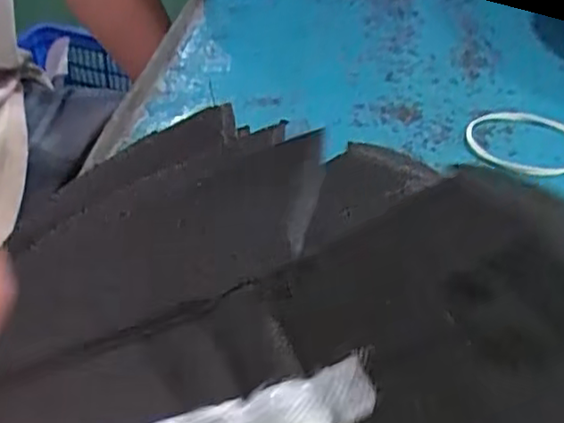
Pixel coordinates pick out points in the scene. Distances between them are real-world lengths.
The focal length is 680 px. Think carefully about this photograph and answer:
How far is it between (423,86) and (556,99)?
0.078 m

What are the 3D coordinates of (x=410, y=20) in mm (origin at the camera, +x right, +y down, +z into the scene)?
(91, -135, 487)

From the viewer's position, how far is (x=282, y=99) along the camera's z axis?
386mm

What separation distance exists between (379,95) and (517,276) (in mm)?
266

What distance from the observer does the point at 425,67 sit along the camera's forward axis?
1.407ft

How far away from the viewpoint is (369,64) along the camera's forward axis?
0.435 m

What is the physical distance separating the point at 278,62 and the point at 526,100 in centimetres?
15.0

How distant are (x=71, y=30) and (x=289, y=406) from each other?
126.6cm

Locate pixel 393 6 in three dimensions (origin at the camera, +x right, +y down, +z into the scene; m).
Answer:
(0.082, -0.151, 0.506)

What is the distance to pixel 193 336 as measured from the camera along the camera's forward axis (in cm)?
15.9

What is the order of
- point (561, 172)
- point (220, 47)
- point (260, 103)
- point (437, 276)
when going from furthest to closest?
point (220, 47) → point (260, 103) → point (561, 172) → point (437, 276)

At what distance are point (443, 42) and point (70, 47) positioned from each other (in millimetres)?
948

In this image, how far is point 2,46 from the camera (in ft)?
1.670

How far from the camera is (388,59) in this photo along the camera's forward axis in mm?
435

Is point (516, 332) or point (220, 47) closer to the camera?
point (516, 332)

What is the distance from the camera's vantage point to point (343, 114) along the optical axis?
375 millimetres

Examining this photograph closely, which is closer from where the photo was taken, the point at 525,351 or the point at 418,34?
the point at 525,351

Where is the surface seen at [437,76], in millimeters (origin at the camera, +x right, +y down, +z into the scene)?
(94, -82, 417)

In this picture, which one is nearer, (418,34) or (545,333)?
(545,333)

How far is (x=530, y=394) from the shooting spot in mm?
124

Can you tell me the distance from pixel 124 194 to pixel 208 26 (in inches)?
9.71

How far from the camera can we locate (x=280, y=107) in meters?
0.386

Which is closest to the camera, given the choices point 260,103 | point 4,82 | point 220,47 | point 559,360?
point 559,360
